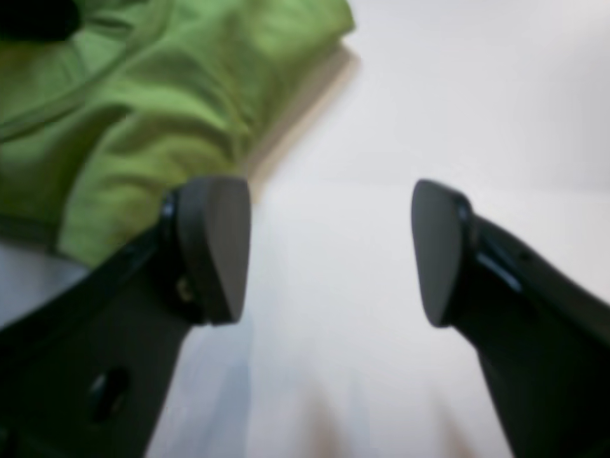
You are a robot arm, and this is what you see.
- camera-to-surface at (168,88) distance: 7 in
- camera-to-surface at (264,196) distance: 8 in
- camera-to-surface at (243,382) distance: 7 in
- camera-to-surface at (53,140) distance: 6 in
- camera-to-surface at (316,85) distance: 8 in
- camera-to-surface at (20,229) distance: 7 in
